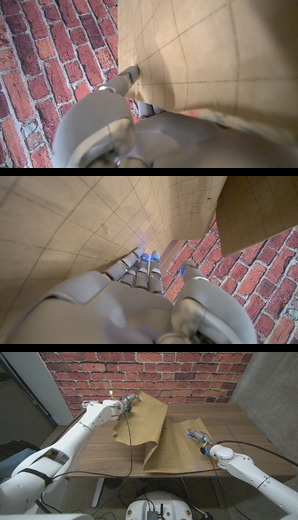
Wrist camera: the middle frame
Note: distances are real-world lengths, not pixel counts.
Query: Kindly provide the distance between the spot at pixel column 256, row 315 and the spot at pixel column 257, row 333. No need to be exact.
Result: 7 cm.
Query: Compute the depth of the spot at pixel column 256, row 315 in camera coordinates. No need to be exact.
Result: 48 cm.
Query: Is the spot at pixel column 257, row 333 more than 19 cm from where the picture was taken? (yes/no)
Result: Yes.
